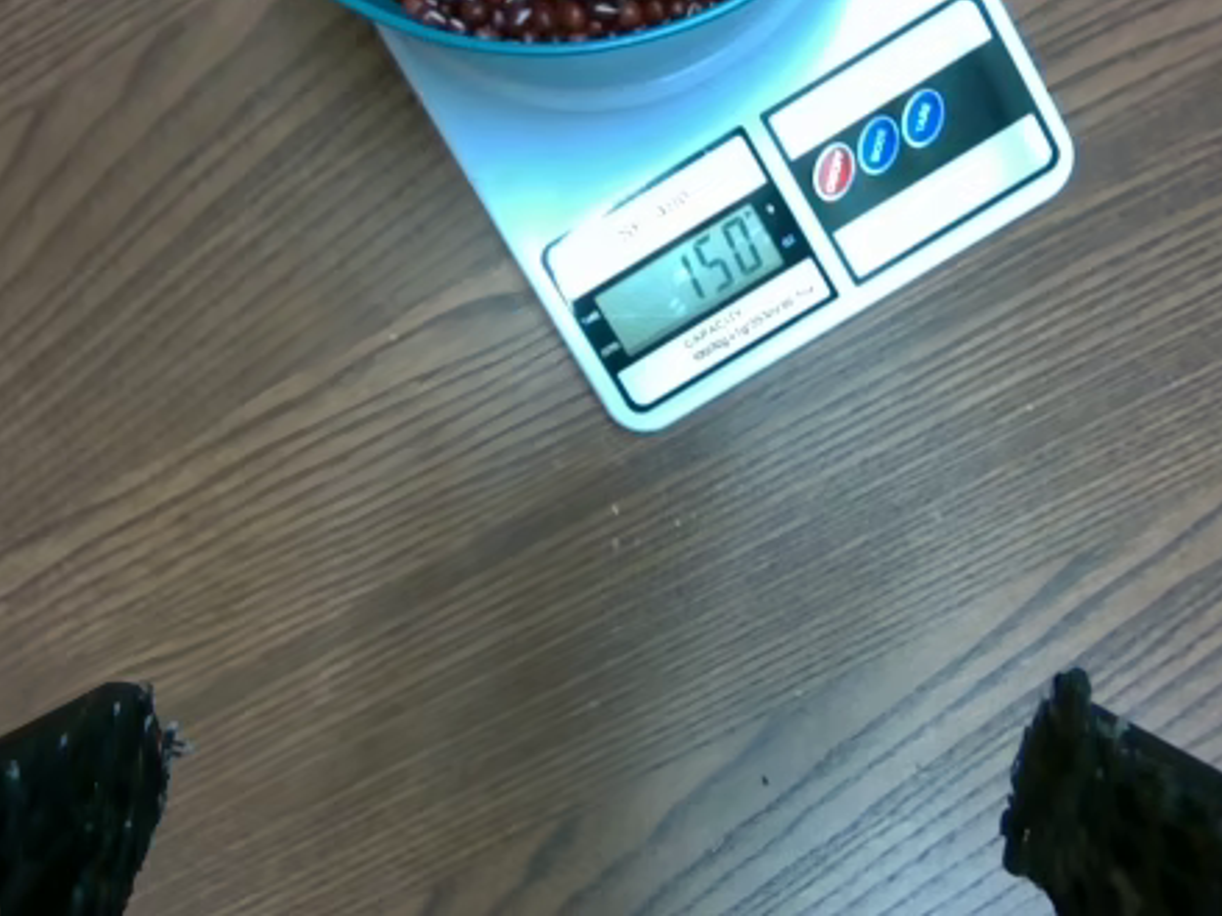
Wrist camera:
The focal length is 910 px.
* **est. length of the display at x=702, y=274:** 5.2 centimeters
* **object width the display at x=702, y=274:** 2.0 centimeters
